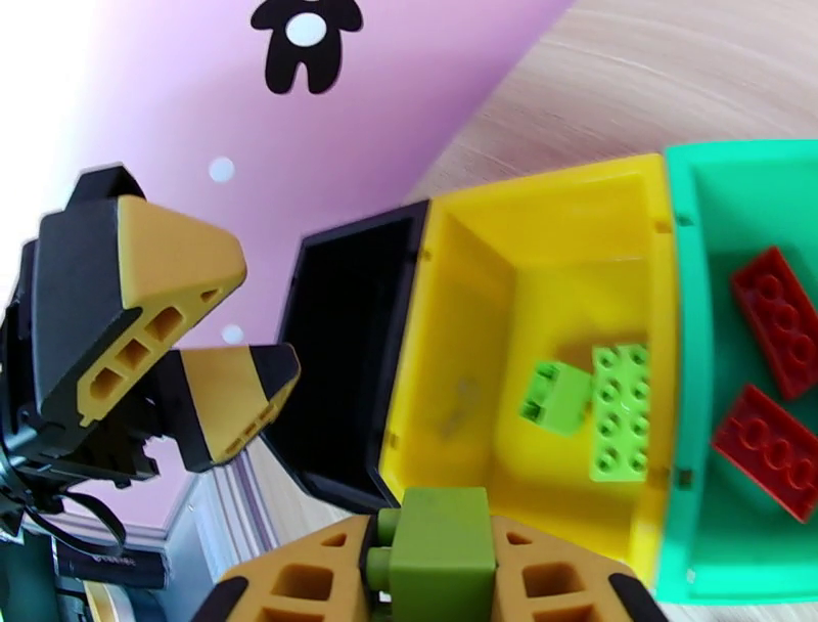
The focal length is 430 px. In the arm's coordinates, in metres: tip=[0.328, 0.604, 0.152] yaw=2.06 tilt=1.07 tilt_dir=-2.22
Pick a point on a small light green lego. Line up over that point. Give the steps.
Small light green lego: pixel (620, 365)
Spot straight below the gripper: (432, 536)
Error right in the picture ≈ 0.026 m
Error up in the picture ≈ 0.066 m
Picture right, in the arm's axes = (cos(yaw), sin(yaw)) = (cos(2.06), sin(2.06)) = (-0.470, 0.883)
Picture up, in the arm's axes = (-sin(yaw), cos(yaw)) = (-0.883, -0.470)
Move = error right * picture right + error up * picture up = 0.026 * (-0.470, 0.883) + 0.066 * (-0.883, -0.470) = (-0.070, -0.008) m
Target = tip + move = (0.328, 0.604) + (-0.070, -0.008) = (0.258, 0.596) m
Length of the move = sqrt((-0.070)^2 + (-0.008)^2) = 0.070 m
Lined up before the move (within 0.02 m)? 0.070 >= 0.02, so no
